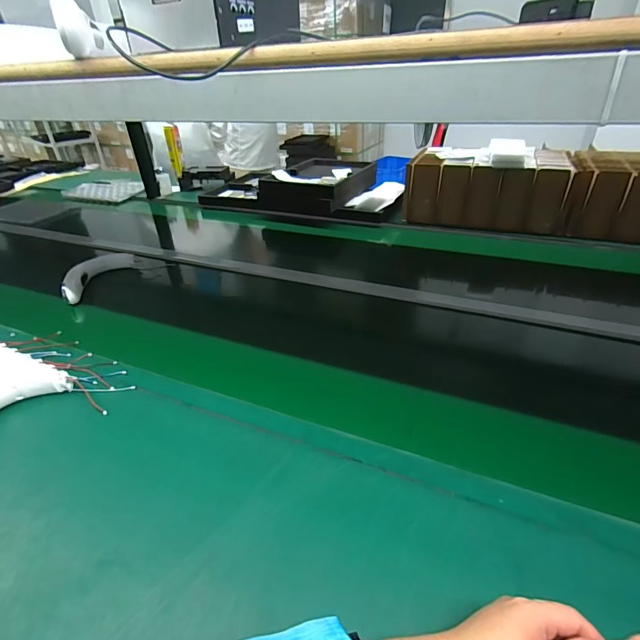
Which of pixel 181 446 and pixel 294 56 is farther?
pixel 181 446

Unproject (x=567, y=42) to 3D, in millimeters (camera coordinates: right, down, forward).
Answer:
(160, -179, 246)

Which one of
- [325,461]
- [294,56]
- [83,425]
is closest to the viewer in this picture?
[294,56]

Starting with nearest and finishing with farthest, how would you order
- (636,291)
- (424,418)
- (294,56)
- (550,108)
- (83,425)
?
(550,108) < (294,56) < (83,425) < (424,418) < (636,291)

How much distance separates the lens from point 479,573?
1.267 feet

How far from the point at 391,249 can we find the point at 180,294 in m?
1.103

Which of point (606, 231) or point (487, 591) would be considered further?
point (606, 231)

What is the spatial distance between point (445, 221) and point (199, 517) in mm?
1101

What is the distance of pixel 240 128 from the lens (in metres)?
2.590

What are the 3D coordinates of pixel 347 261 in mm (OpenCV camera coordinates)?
(106, -224, 1447)

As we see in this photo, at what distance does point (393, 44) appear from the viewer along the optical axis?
0.936 feet

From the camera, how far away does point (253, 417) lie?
569mm

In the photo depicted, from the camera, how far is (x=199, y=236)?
2.082 metres

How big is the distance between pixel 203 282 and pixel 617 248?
1778mm

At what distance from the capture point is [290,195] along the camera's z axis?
1.309 meters

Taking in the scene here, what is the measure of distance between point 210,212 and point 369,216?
2.158 feet

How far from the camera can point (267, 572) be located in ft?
1.316

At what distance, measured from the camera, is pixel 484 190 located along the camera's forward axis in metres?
1.150

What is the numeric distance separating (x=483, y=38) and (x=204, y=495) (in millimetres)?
530

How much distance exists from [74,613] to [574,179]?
133.2 centimetres

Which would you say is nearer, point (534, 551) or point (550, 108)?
point (550, 108)

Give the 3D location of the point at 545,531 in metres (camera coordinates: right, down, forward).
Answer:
(0.244, 0.229, 0.412)

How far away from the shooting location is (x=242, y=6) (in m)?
0.400
